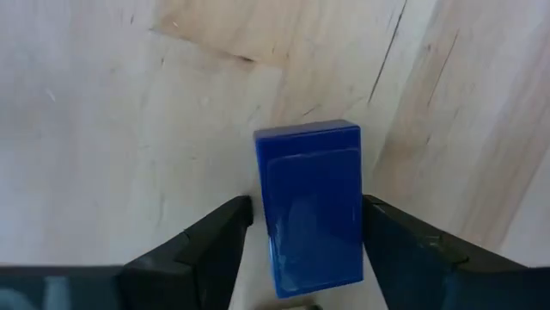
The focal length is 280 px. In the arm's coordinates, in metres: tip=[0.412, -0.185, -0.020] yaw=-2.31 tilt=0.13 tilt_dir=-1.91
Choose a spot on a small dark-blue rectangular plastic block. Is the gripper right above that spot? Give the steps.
Small dark-blue rectangular plastic block: at (311, 207)
Where the gripper would land: (303, 205)
Offset right in the picture ≈ -0.003 m
Offset up in the picture ≈ 0.011 m
Picture right, in the arm's axes = (cos(yaw), sin(yaw)) = (cos(-2.31), sin(-2.31)) = (-0.674, -0.739)
Picture up, in the arm's axes = (-sin(yaw), cos(yaw)) = (0.739, -0.674)
Move = offset right · picture right + offset up · picture up = -0.003 · (-0.674, -0.739) + 0.011 · (0.739, -0.674) = (0.010, -0.005) m
New position = tip + move = (0.412, -0.185) + (0.010, -0.005) = (0.422, -0.190) m
Distance to move = √(0.010² + (-0.005)²) = 0.011 m
Lined up (within 0.02 m)? 0.011 < 0.02, so yes
